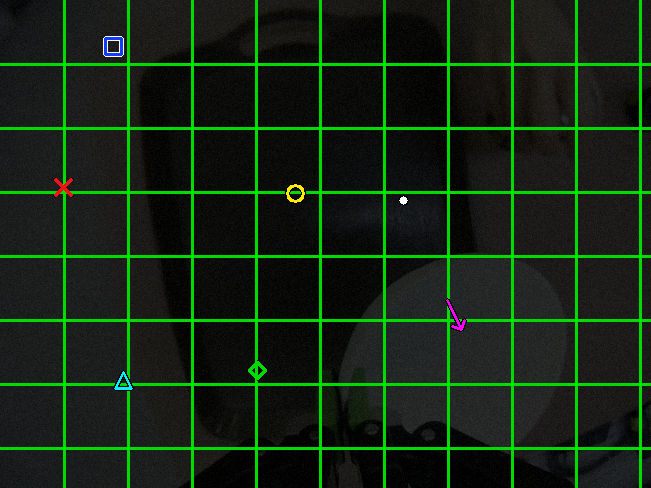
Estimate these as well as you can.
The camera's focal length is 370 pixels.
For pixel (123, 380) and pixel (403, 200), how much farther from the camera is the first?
5.4 cm
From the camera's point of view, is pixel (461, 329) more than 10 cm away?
yep
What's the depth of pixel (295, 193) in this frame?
33.2 cm
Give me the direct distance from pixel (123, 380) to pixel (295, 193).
30.7 cm
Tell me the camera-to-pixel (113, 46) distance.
31.9 cm
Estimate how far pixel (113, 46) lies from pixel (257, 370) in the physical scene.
38.9 cm
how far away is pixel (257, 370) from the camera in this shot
35.4 cm
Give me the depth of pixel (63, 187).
35.5 cm
